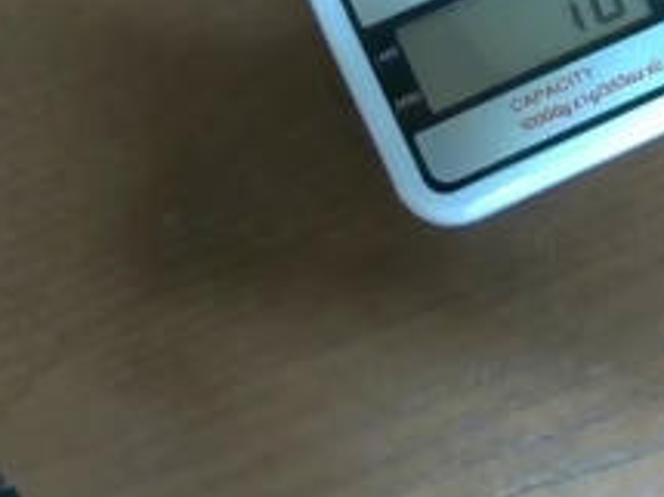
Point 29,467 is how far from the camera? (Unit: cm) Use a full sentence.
The camera is separated from point 29,467 by 22.6 centimetres.

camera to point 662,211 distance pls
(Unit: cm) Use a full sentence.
The distance from the camera to point 662,211 is 21.3 centimetres.

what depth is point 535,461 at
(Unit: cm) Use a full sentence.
The estimated depth of point 535,461 from the camera is 21.1 centimetres.

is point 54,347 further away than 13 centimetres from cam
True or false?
True

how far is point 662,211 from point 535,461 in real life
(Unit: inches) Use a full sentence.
Measured in 3D, the distance from point 535,461 to point 662,211 is 2.4 inches.

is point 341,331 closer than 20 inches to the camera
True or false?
True

